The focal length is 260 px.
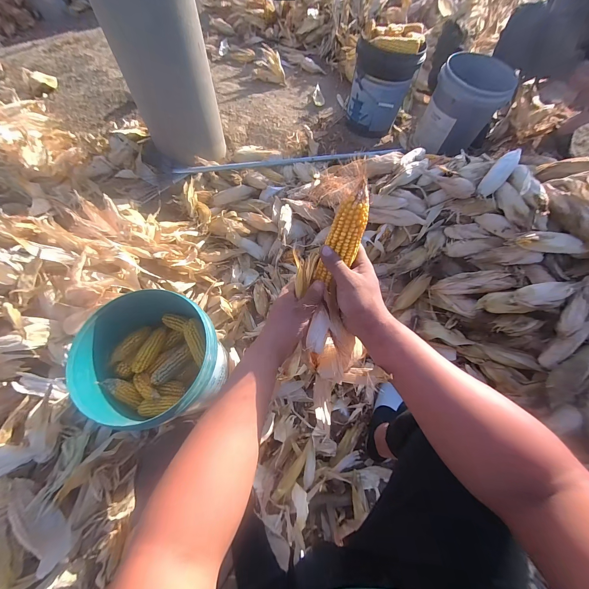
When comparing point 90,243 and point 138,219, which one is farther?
point 138,219

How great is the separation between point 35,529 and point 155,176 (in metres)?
1.25

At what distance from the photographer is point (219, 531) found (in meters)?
0.29

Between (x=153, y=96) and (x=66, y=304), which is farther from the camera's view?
(x=153, y=96)

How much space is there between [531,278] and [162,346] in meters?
1.11

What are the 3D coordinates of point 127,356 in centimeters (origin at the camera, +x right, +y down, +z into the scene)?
(-46.0, 17.0, 72.8)

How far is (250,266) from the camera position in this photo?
1.10 metres

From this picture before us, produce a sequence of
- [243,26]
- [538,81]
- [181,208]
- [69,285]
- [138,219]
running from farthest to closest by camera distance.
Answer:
[243,26]
[538,81]
[181,208]
[138,219]
[69,285]

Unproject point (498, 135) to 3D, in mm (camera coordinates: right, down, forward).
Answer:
(1318, -1030, 1703)

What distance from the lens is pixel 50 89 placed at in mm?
1664

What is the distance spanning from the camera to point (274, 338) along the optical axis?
0.39m

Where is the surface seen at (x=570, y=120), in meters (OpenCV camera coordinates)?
(1.664, -1.048, 1.592)

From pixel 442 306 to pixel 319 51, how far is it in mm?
2145

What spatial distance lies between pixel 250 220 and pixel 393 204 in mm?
561

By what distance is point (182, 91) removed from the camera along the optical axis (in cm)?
106.4

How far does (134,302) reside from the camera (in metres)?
0.72

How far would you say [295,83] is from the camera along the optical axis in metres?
1.76

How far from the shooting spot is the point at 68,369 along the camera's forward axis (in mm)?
574

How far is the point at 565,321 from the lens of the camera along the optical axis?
28.99 inches

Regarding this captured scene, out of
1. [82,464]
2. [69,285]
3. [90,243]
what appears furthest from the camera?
[90,243]

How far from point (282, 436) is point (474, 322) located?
0.68 metres

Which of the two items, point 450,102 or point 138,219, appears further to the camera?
point 450,102

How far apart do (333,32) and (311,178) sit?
1.61 metres
